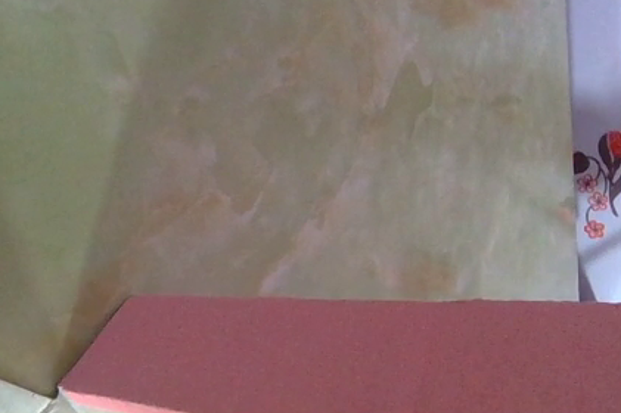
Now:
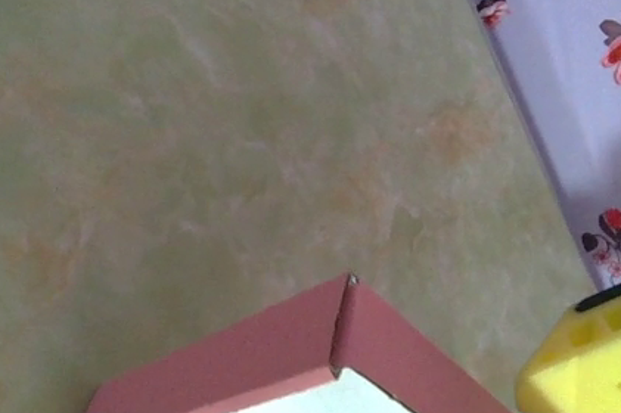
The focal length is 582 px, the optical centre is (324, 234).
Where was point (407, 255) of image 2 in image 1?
[403, 141]
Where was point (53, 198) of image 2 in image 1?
out of view
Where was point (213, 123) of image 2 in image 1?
out of view
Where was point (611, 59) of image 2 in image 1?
out of view
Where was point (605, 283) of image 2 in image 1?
[579, 218]
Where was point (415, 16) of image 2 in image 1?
out of view
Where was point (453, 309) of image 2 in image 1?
[441, 230]
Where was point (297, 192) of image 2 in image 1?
out of view
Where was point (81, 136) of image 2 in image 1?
out of view
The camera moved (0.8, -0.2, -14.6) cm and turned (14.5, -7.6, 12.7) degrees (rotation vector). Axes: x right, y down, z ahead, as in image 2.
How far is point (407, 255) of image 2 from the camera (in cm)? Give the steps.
Same point in image 1: (403, 141)
Lens distortion: small
With the camera's turn undone = (403, 141) rotated by (-14.5, 7.6, -12.7) degrees = (475, 264)
Disparity in x = 475 - 407 = 68 px
Pixels from centre = 475 - 324 = 151 px
Depth = (focal length * move right - pixels from centre * move ahead) / disparity = (582 * 0.8 - 151 * (-14.6)) / 68 = (465.6 - (-2204.6)) / 68 = 2670.2 / 68 = 39.3 cm
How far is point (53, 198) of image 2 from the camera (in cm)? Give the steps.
Same point in image 1: out of view, so can't triangulate
Depth by eye ~ 23.0 cm
